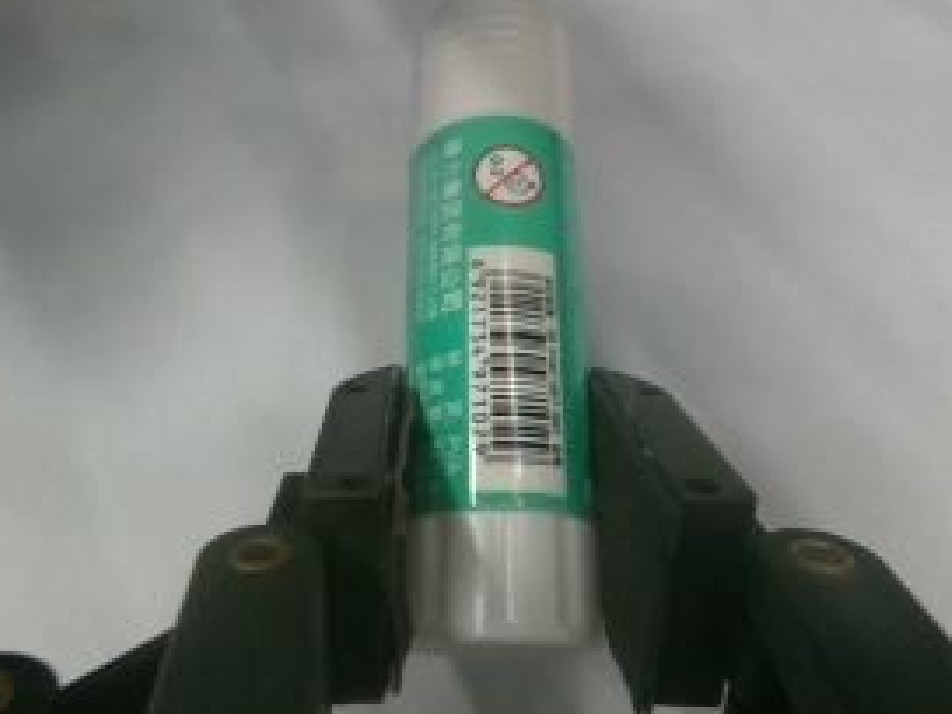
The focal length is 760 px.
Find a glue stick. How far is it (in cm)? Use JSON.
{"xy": [502, 239], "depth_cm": 8.7}
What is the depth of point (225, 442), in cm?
13.5
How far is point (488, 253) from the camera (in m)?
0.086
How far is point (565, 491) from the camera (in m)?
0.079
